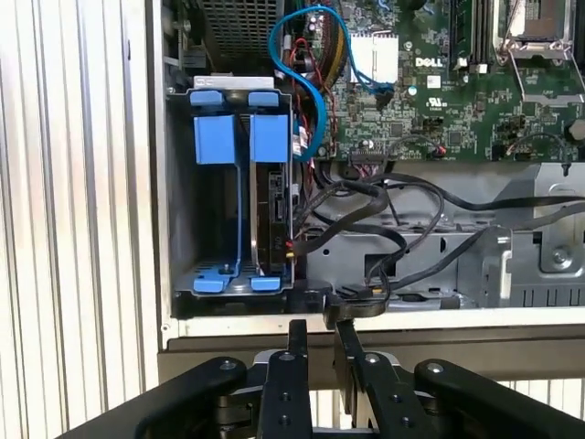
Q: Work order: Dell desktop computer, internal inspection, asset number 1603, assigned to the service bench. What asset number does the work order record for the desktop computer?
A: The work order records asset number 1603 for the desktop computer.
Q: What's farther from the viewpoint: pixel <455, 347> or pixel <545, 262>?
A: pixel <545, 262>
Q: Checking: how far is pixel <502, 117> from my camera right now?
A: 35.1 cm
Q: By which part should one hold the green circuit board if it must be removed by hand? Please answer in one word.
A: Edges
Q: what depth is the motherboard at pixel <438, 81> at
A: 34.2 cm
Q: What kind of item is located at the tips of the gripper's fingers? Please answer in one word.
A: Cable
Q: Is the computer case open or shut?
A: The computer case is open, with its internal components exposed.
